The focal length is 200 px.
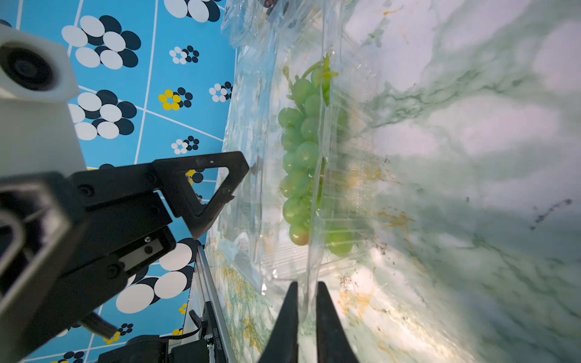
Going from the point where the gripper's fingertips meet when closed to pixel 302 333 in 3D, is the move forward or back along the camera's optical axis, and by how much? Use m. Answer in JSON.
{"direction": "back", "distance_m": 0.029}

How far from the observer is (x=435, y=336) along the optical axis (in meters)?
0.101

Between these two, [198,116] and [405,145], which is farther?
[198,116]

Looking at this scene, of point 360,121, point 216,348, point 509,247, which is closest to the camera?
point 509,247

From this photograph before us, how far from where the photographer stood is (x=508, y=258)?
0.278 feet

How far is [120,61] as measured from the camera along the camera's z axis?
447 mm

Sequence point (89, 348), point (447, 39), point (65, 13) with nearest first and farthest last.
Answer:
point (447, 39)
point (65, 13)
point (89, 348)

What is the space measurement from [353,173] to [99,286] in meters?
0.165

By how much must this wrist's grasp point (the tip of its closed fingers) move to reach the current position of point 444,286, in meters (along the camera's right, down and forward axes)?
(0.070, 0.000, 0.006)

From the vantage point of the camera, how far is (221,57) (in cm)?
55.0

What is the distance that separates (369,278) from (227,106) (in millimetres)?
574

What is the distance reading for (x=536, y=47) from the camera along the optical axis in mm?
86

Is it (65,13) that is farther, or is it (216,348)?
(65,13)

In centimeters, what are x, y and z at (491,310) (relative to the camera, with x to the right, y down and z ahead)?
(8.1, 5.3, 8.6)

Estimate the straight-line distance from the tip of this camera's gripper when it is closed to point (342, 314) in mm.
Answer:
74

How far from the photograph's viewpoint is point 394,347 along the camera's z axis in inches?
4.57

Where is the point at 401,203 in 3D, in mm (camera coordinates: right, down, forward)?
(61, 15, 124)

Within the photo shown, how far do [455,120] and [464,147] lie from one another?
1.5 cm

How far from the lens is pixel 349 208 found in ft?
0.508

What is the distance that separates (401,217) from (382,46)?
118mm

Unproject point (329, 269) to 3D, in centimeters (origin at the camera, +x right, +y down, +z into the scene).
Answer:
(2.2, 6.8, 16.2)

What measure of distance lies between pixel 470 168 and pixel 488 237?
0.100ft

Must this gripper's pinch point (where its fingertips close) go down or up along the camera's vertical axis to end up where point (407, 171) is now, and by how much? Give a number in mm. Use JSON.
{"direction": "up", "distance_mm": 54}

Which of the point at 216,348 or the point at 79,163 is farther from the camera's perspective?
the point at 216,348

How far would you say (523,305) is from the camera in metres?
0.079

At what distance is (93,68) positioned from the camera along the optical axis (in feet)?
1.403
